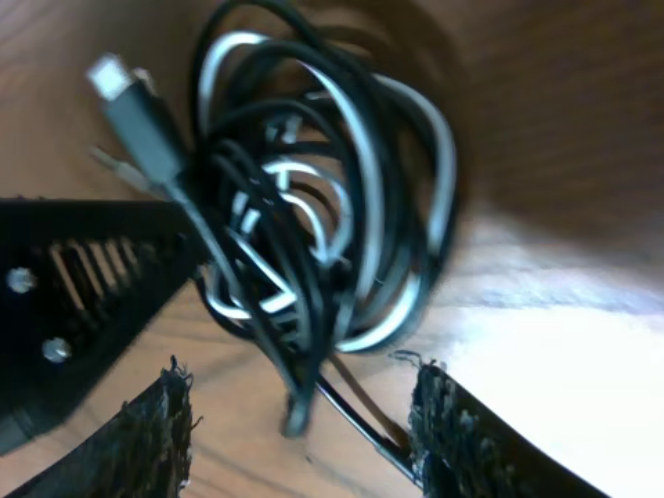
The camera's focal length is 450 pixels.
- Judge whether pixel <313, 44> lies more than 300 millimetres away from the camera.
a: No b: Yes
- a
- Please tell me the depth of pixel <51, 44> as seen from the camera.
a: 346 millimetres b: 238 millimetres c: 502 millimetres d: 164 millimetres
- b
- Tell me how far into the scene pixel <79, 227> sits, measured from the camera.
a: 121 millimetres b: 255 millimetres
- a
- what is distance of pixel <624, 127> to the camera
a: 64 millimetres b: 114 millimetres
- b
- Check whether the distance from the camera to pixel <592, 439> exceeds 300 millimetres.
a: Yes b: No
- b
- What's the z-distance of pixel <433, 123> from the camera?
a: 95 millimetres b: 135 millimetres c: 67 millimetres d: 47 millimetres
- b
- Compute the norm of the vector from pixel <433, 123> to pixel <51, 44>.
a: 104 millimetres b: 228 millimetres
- b
